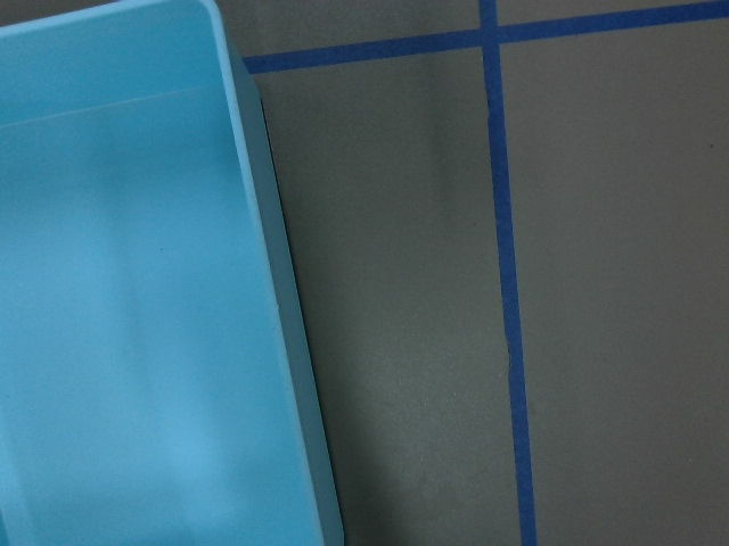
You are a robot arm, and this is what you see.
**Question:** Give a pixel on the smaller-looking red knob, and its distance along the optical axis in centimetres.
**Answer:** not in the image

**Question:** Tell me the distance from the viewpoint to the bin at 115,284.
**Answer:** 32.9 cm

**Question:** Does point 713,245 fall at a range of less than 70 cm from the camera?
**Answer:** yes

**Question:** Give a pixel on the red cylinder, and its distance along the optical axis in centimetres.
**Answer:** not in the image

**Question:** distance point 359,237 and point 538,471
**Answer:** 19.1 cm

